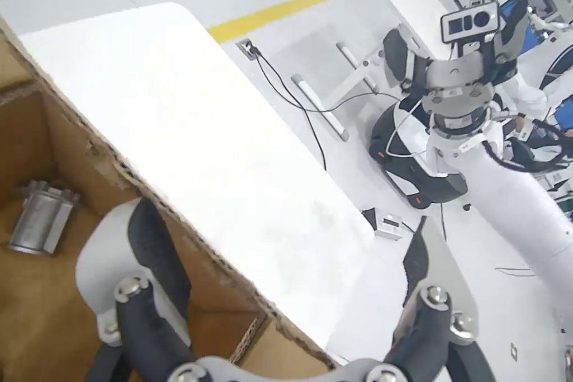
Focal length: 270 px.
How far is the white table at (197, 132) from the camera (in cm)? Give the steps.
Physical span ≈ 58.8 cm
Edges: (91, 18), (349, 294)
Span in the image = √((349 − 91)² + (294 − 18)²) = 378 px
Distance = focal length × physical span / span in the image = 270 × 58.8 / 378 = 42.0 cm
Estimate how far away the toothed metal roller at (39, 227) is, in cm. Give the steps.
Physical span ≈ 6.1 cm
Edges: (30, 254), (54, 187)
Span in the image = √((54 − 30)² + (254 − 187)²) = 71 px
Distance = focal length × physical span / span in the image = 270 × 6.1 / 71 = 23.2 cm
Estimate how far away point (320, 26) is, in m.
1.94
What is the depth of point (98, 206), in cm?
26.0
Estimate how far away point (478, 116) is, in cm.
32.2
